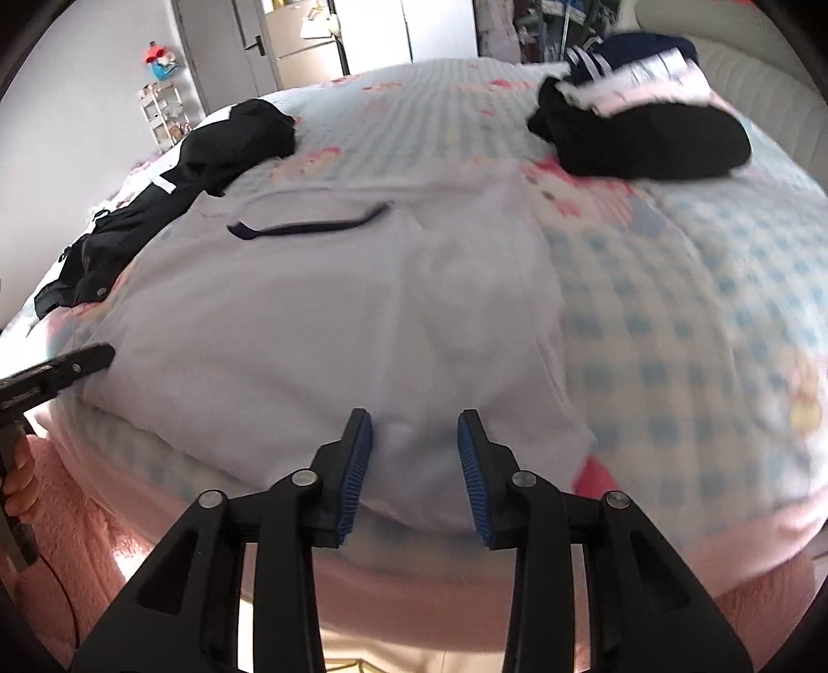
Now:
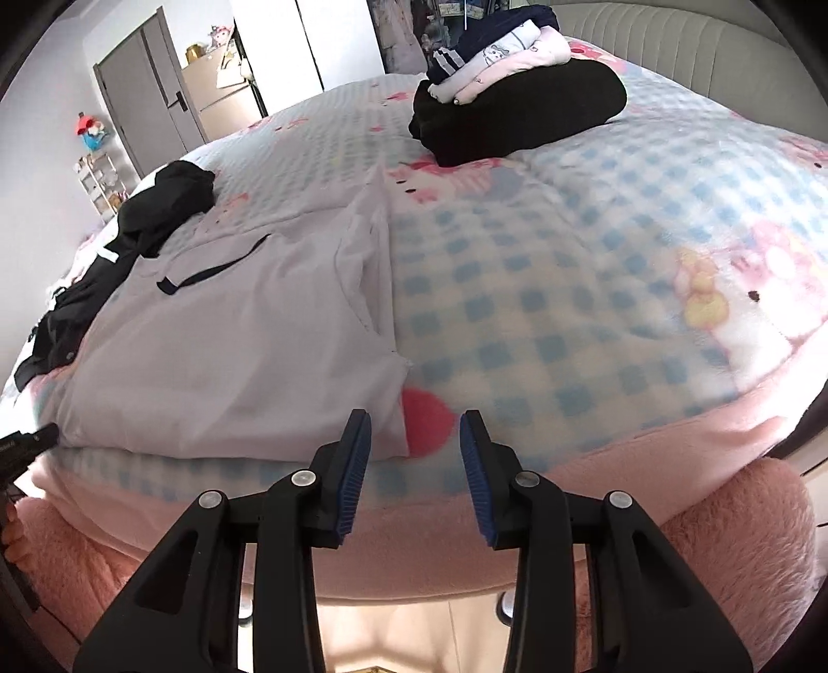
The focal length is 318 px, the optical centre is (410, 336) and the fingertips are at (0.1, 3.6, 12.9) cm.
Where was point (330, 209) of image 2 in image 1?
[463, 193]
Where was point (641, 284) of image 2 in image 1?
[763, 373]
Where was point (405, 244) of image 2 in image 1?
[565, 265]
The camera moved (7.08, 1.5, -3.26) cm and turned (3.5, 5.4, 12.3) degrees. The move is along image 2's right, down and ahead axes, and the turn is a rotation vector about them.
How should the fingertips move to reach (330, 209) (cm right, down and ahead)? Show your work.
In image 1: (463, 193)
Lens distortion: too large to triangulate
Depth by eye ≈ 27.4 cm
Right of the camera ≈ -7.5 cm
Down from the camera ≈ -11.9 cm
Offset = (right, down, depth) - fingertips = (-7.5, -11.9, 27.4) - (0.1, 3.6, 12.9) = (-7.6, -15.5, 14.5) cm
Would the fingertips close on that exact spot? no
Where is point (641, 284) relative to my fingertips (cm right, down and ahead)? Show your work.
In image 1: (763, 373)
Lens distortion: too large to triangulate
Depth by eye ≈ 15.1 cm
Right of the camera ≈ 13.8 cm
Down from the camera ≈ -3.1 cm
Offset = (right, down, depth) - fingertips = (13.8, -3.1, 15.1) - (0.1, 3.6, 12.9) = (13.7, -6.7, 2.2) cm
Would the fingertips close on that exact spot? no
